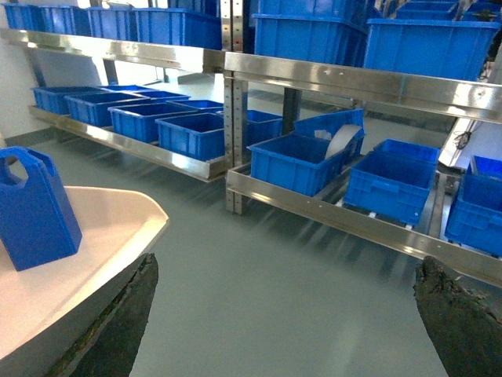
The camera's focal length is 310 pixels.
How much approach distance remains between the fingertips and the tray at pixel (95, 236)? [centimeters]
about 15.0cm
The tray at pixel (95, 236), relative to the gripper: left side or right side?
left
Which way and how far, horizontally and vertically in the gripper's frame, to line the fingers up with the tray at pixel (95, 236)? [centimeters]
left 15.8cm, then down 10.7cm
